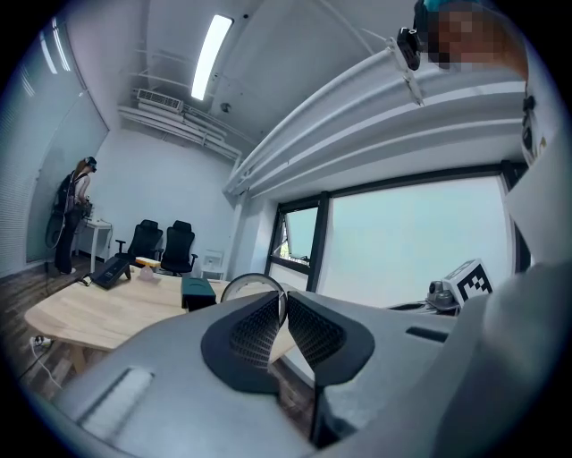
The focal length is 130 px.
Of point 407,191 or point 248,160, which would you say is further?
point 248,160

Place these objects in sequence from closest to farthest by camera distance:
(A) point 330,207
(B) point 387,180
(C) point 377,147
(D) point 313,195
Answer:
(C) point 377,147 < (B) point 387,180 < (A) point 330,207 < (D) point 313,195

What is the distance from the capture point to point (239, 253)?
2505mm

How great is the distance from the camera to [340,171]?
106.5 centimetres

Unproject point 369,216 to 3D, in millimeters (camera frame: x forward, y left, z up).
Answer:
(1130, -787, 88)

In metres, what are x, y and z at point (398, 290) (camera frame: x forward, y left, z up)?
(0.798, -0.871, -0.492)

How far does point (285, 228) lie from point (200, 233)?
172.3 centimetres

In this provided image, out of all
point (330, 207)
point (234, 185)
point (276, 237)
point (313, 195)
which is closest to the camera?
point (330, 207)

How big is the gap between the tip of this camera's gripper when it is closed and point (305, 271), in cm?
148.8

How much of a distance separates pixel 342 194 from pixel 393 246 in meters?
0.73

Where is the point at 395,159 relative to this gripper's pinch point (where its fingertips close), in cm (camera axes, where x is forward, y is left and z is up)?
(62.2, -76.9, 52.2)

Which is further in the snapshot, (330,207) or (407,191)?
(330,207)

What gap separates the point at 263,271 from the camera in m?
2.08

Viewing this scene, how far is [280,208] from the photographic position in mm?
2238

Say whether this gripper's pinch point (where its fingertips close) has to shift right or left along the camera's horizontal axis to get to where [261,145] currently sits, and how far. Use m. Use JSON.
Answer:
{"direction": "left", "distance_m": 0.243}

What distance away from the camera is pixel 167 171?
2.03 metres

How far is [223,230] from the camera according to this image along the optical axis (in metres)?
2.77

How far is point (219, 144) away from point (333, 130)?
2326 millimetres

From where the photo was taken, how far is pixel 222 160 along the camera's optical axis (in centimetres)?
273.4

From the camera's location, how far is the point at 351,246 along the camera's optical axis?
3.979 ft

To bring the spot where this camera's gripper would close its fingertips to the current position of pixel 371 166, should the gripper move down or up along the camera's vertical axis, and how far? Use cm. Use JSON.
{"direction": "up", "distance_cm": 51.7}

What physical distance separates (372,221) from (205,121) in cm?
326.2

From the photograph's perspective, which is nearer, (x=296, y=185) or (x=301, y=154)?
(x=301, y=154)

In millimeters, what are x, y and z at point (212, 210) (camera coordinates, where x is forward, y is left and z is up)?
(2620, 1519, 329)

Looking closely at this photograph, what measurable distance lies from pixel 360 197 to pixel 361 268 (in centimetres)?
69.8

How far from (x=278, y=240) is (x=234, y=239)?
868mm

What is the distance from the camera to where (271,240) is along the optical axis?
2178mm
